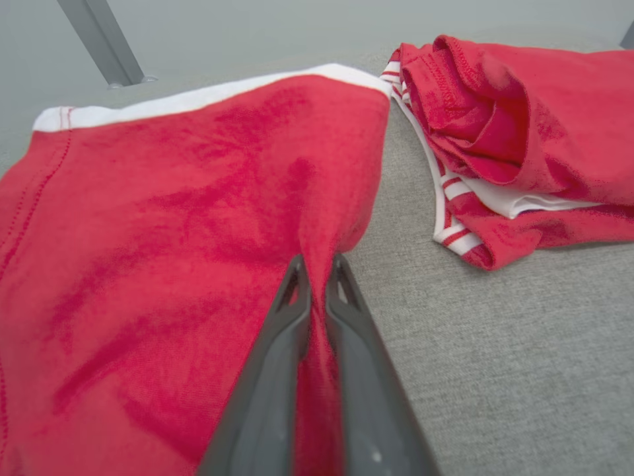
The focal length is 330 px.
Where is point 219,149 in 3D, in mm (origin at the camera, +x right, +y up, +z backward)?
(-40, 36, -132)

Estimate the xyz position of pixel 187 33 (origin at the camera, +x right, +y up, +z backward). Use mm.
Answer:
(-215, 342, -531)

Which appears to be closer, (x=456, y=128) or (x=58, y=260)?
(x=58, y=260)

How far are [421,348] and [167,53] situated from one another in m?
0.63

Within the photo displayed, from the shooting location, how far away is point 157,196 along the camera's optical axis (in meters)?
0.12

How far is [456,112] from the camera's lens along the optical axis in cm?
18.5

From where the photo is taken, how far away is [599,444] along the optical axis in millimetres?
117

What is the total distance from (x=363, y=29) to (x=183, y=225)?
0.57 meters

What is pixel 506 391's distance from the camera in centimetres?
12.9

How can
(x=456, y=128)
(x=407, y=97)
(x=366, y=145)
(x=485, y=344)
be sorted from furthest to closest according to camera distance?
1. (x=407, y=97)
2. (x=456, y=128)
3. (x=485, y=344)
4. (x=366, y=145)

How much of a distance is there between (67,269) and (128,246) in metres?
0.02

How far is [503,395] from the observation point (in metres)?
0.13

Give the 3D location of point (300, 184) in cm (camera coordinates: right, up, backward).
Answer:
(-0.5, 1.8, -11.0)

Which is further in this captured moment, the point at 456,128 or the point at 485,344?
the point at 456,128

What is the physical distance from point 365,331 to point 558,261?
0.14m

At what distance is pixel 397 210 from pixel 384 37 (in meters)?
0.52

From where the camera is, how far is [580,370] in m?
0.13

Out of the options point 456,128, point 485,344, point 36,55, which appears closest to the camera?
point 485,344

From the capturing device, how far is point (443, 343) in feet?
0.46

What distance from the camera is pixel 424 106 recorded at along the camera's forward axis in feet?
0.61

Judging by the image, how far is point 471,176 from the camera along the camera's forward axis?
163 millimetres

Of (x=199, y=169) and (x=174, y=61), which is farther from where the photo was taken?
(x=174, y=61)

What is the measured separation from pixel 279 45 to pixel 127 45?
0.853 feet
